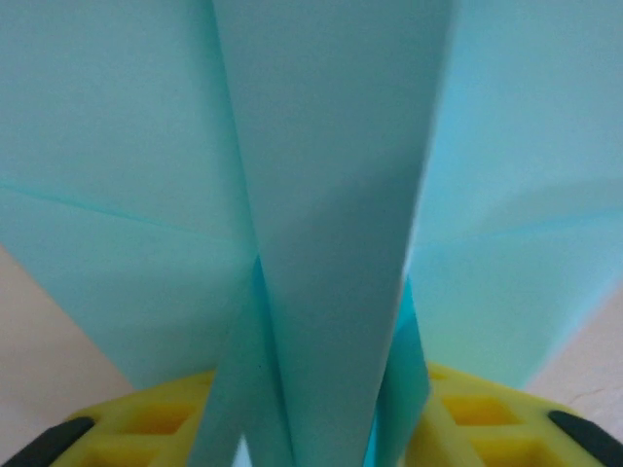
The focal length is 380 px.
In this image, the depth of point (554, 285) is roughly 9.7 cm.
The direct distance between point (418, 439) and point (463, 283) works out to 4.4 cm.
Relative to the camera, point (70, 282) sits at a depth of 8.9 cm.
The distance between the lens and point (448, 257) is 9.9 cm.
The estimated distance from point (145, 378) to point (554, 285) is 10.6 cm.
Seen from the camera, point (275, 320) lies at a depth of 9.4 cm.
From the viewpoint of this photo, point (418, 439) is 6.7 cm away.
